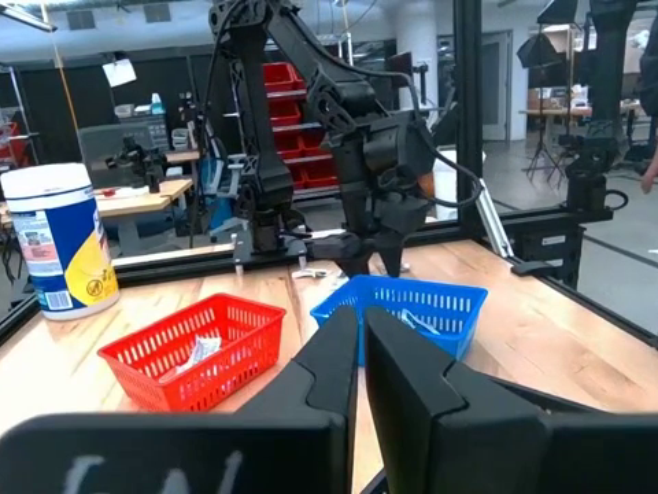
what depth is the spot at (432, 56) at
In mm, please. about 3747 millimetres
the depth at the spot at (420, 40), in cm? about 375.5 centimetres
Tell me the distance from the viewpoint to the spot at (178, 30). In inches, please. about 156.5 inches
